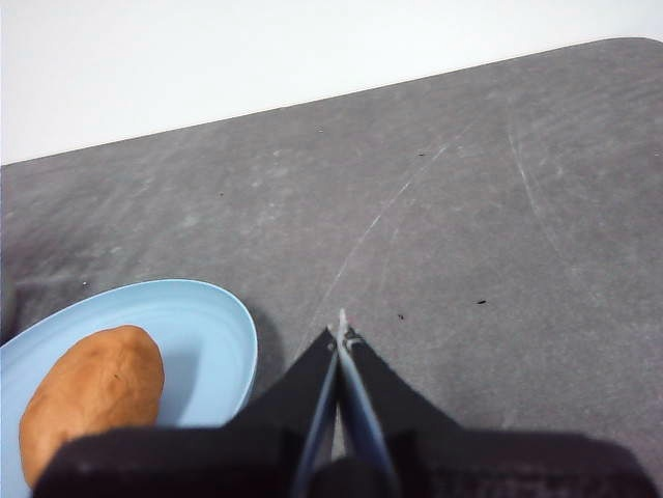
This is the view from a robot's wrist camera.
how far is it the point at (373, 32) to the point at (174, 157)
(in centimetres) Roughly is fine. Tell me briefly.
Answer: From the point at (373, 32) to the point at (174, 157) it is 34 cm.
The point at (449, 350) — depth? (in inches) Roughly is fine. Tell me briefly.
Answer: The z-distance from the camera to the point at (449, 350) is 11 in.
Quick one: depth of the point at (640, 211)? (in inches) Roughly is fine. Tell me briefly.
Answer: The z-distance from the camera to the point at (640, 211) is 14 in.
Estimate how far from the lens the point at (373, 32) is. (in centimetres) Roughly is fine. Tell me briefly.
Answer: Seen from the camera, the point at (373, 32) lies at a depth of 69 cm.
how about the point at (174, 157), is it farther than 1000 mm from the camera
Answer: No
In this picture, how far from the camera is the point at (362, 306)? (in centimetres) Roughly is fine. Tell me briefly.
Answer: The camera is separated from the point at (362, 306) by 32 cm.
